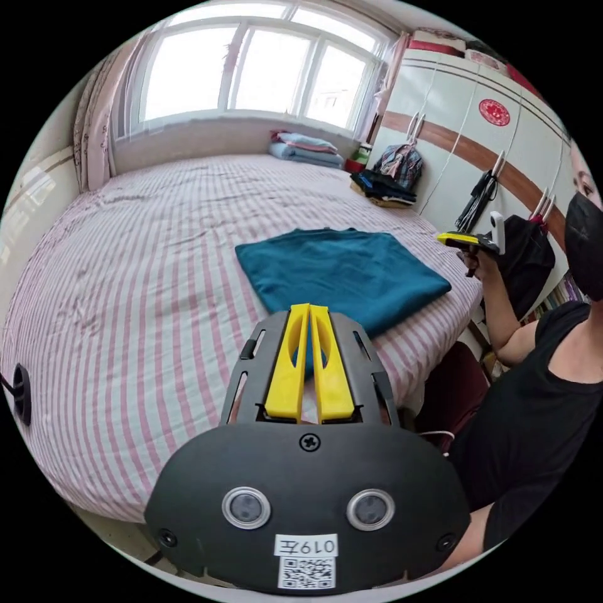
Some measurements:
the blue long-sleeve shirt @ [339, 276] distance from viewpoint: 0.432 metres
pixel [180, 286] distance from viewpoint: 0.333 metres
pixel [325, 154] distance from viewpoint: 1.388 metres
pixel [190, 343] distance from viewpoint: 0.273 metres
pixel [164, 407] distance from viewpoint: 0.189 metres
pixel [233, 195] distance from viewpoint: 0.660 metres
